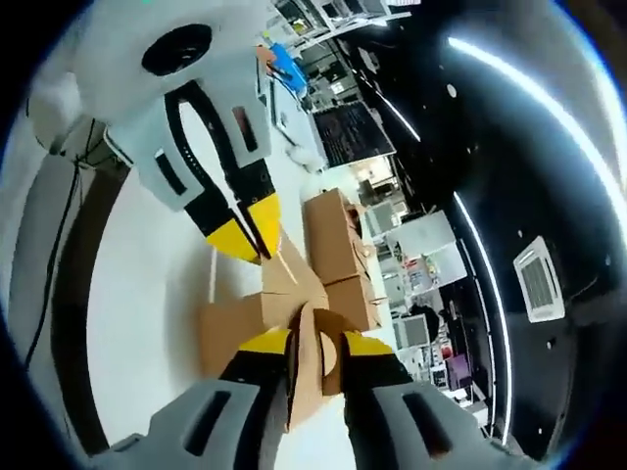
Question: Tell me the distance between the camera and the point at (455, 297).
A) 4464mm
B) 8825mm
C) 17446mm
Answer: A

Question: Can you tell me whether the point at (160, 324) or the point at (453, 251) is closer to the camera?
A) the point at (160, 324)
B) the point at (453, 251)
Answer: A

Question: How far does the camera sit from the point at (237, 296)?
A) 380mm
B) 201mm
Answer: B

Question: 6000mm — is the point at (408, 245) closer than that to the camera?
A) No
B) Yes
Answer: B

Question: Tell me the distance from the viewpoint to the point at (311, 243).
A) 263mm
B) 409mm
Answer: B

Question: How far from the camera would you say the point at (302, 356) is?
A) 198mm
B) 117mm
Answer: B

